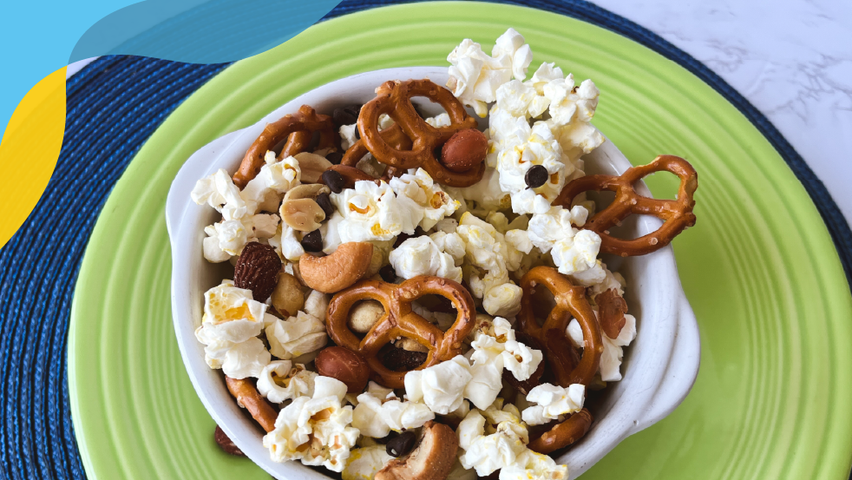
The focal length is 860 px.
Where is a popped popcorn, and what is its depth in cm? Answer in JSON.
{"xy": [315, 428], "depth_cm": 24.0}
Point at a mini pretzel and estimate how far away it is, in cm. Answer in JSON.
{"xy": [401, 322], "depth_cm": 24.9}
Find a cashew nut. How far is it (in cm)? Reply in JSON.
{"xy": [337, 266], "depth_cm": 25.1}
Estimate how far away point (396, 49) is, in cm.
34.8
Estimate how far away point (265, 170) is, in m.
0.266
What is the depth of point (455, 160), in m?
0.268
